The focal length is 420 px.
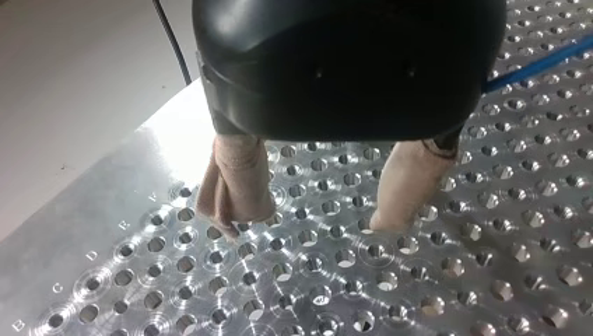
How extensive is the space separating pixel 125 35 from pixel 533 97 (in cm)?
169.3

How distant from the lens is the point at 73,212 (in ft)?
0.729

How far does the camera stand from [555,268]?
0.175 m

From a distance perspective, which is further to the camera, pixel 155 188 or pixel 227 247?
pixel 155 188

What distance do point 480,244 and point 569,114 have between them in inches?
3.93

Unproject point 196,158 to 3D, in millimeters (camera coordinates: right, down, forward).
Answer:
(-58, -12, 237)

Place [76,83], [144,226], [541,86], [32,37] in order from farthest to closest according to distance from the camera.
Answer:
[32,37] > [76,83] > [541,86] > [144,226]

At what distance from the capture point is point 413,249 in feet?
0.614

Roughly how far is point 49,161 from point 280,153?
4.107 ft

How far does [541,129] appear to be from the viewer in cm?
22.2

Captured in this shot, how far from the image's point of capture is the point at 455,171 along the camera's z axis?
0.693 ft

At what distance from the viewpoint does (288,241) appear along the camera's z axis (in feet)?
0.646

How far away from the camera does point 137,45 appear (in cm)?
158.7

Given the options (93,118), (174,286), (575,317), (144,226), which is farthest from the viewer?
(93,118)

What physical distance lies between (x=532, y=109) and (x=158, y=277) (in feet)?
0.691

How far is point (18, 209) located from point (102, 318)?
117.8 centimetres

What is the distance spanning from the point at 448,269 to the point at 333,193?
6.4cm

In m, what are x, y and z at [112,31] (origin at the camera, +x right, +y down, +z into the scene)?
(-0.737, -0.584, 1.667)

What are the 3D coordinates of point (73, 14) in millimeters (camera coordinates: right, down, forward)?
(-955, -697, 1785)

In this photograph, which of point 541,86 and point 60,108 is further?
point 60,108

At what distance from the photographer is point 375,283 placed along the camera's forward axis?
179 mm

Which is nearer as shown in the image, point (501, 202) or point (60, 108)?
point (501, 202)

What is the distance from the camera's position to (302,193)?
0.214m
